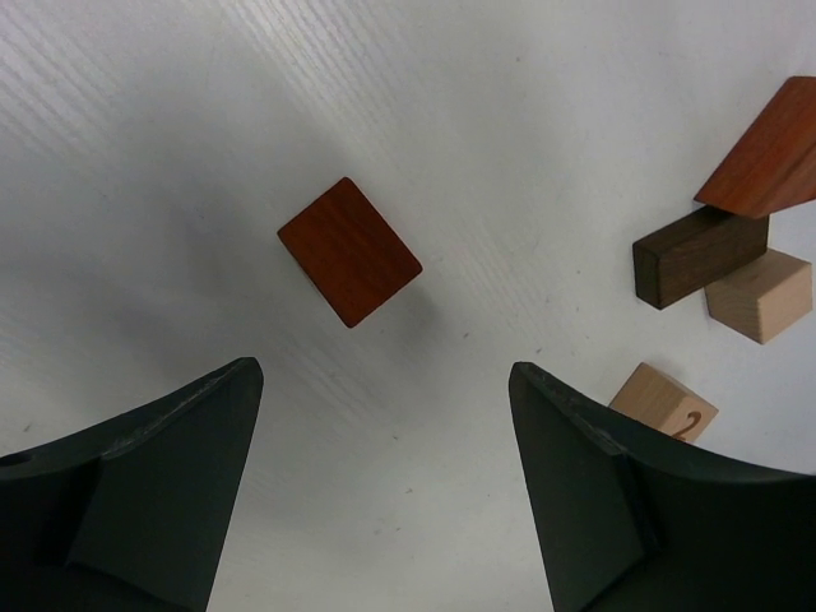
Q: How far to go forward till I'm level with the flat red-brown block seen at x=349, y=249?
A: 0.031 m
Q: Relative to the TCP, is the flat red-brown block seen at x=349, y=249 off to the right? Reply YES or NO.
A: NO
